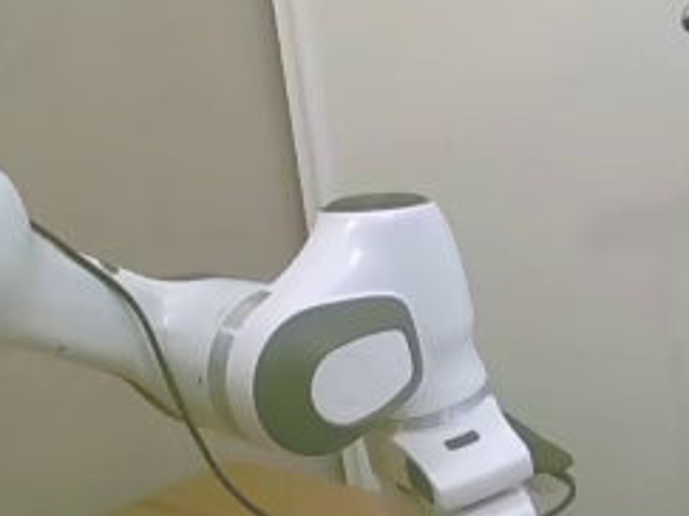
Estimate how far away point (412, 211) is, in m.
0.651
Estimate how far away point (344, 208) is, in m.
0.652
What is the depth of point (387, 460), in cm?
69.6
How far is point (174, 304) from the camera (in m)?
0.679
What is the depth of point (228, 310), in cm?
64.3
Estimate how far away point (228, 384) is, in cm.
61.7
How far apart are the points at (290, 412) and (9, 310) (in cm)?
15.8
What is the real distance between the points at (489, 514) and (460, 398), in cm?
7.4
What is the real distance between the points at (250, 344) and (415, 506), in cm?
21.1
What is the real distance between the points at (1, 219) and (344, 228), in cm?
21.2
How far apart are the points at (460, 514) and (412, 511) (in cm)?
12.3
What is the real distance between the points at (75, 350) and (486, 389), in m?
0.250
